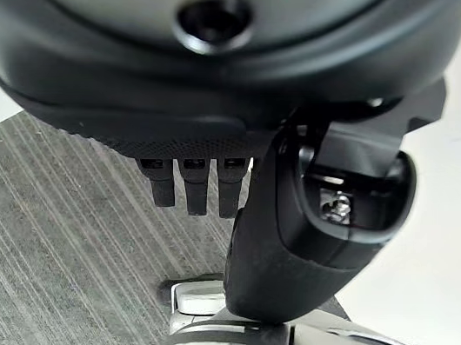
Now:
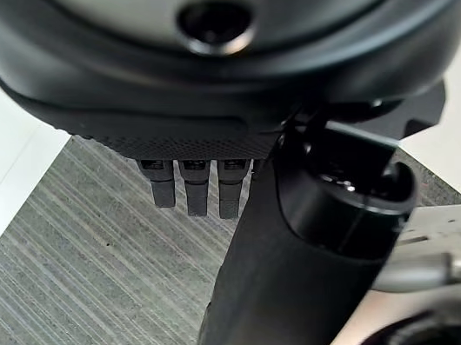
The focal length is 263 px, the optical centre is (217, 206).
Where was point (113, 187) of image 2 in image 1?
[23, 194]
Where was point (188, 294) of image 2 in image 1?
[67, 335]
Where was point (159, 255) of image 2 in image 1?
[49, 283]
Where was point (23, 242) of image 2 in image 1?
out of view
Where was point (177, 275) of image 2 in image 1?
[63, 311]
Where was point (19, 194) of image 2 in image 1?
out of view
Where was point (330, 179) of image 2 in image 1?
on the gripper
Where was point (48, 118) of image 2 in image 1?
on the gripper
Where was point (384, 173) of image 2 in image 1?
on the gripper
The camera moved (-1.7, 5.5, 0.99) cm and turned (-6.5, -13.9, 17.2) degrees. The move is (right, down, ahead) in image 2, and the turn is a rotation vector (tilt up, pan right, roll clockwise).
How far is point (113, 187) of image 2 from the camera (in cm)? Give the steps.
Match in image 1: (23, 194)
Lens distortion: small
Without the rotation = (23, 194) rotated by (6.5, 13.9, -17.2) degrees = (107, 210)
Parallax in y = 210 - 187 = 23 px
Pixels from centre = 210 - 206 = 4 px
Depth = (focal length × move down - pixels from centre × move ahead) / parallax = (263 × 5.5 - 4 × 0.99) / 23 = (1446.5 - 3.96) / 23 = 1442.54 / 23 = 62.7 cm
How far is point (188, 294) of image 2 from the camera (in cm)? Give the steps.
Match in image 1: (67, 335)
Lens distortion: small
Without the rotation = (67, 335) rotated by (6.5, 13.9, -17.2) degrees = (180, 316)
Parallax in y = 316 - 294 = 22 px
Pixels from centre = 316 - 206 = 110 px
Depth = (focal length × move down - pixels from centre × move ahead) / parallax = (263 × 5.5 - 110 × 0.99) / 22 = (1446.5 - 108.9) / 22 = 1337.6 / 22 = 60.8 cm
